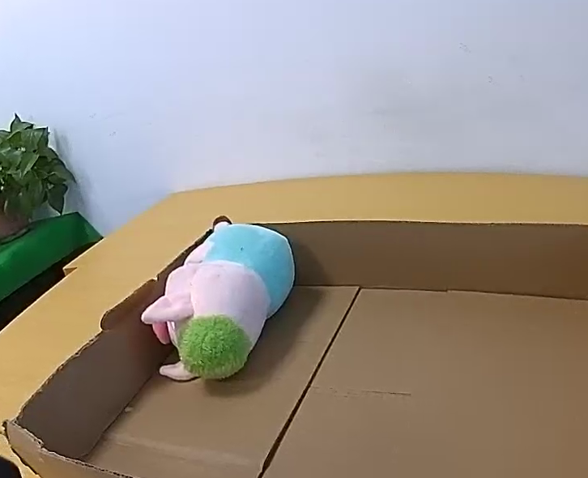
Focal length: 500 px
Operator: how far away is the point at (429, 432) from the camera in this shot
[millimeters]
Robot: 331 millimeters
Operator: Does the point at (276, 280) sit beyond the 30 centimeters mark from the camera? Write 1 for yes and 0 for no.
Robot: 1
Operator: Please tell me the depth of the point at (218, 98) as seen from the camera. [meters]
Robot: 1.095 meters
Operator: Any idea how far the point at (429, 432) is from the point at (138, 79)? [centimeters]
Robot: 109.0 centimeters
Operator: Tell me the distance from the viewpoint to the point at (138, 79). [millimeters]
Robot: 1145 millimeters
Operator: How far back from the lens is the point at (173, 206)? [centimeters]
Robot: 111.1 centimeters
